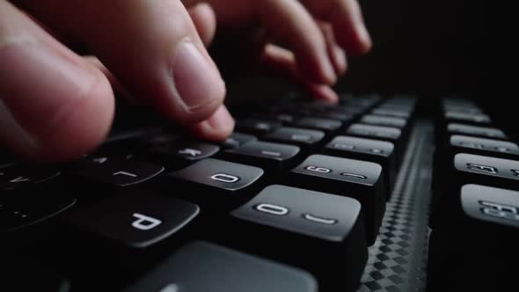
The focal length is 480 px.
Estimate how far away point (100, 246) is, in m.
0.047
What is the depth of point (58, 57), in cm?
4.9
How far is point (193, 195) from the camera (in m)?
0.060
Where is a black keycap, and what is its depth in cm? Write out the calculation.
Position in the image: (135, 218)
Opposite edges: (67, 220), (199, 211)
Size in pixels = sqrt((199 - 67)**2 + (220 - 211)**2) = 132 px
Real size ~ 1.4 cm
Distance = focal length * real size / size in pixels = 480 * 1.4 / 132 = 5.1 cm
